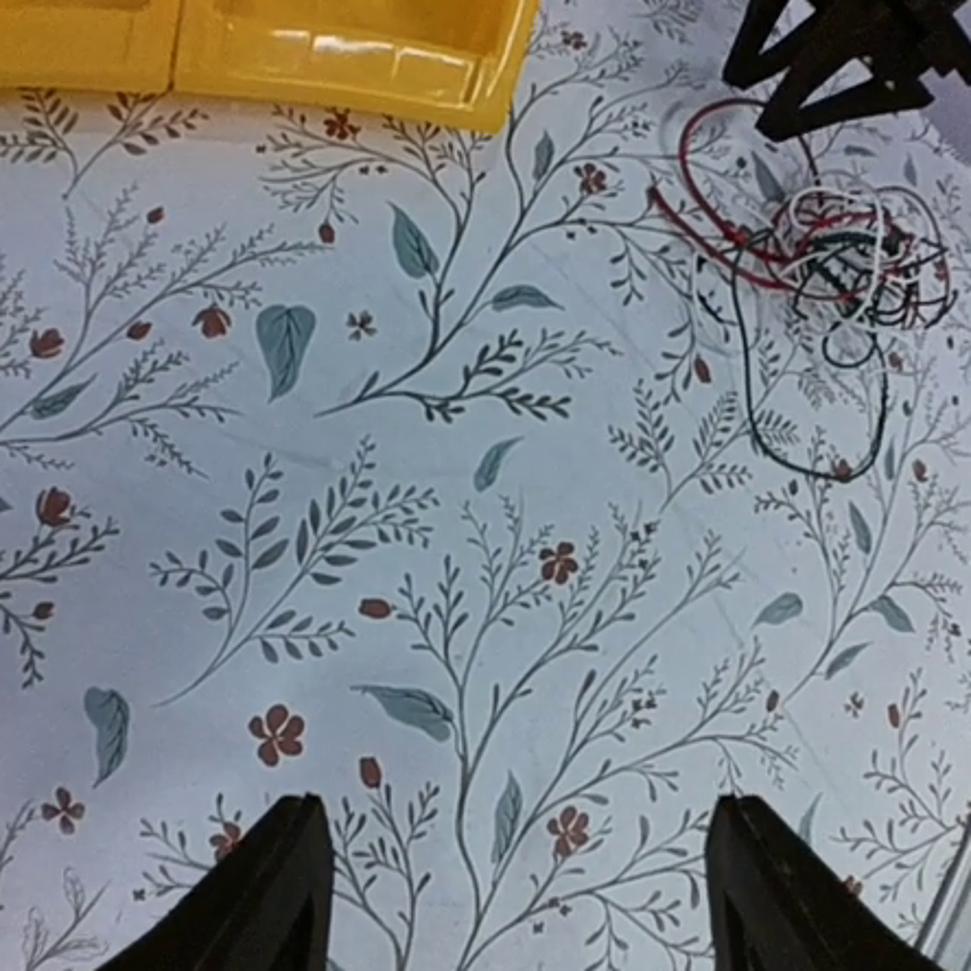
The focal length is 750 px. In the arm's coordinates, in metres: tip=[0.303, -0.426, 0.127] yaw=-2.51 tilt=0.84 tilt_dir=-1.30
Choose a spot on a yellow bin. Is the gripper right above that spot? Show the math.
Yellow bin: pixel (381, 7)
Where the gripper would land: (363, 759)
Offset right in the image: about -0.019 m, after correcting for the viewing angle (in raw pixels, the point is right of the landing spot)
Offset up in the image: about 0.300 m
Image right, in the arm's axes = (cos(yaw), sin(yaw)) = (cos(-2.51), sin(-2.51)) = (-0.807, -0.590)
Image up, in the arm's axes = (-sin(yaw), cos(yaw)) = (0.590, -0.807)
Move = offset right * image right + offset up * image up = -0.019 * (-0.807, -0.590) + 0.300 * (0.590, -0.807) = (0.192, -0.231) m
Target = tip + move = (0.303, -0.426) + (0.192, -0.231) = (0.495, -0.657) m
Distance to move = sqrt(0.192^2 + (-0.231)^2) = 0.300 m
Lined up (within 0.02 m)? 0.300 >= 0.02, so no
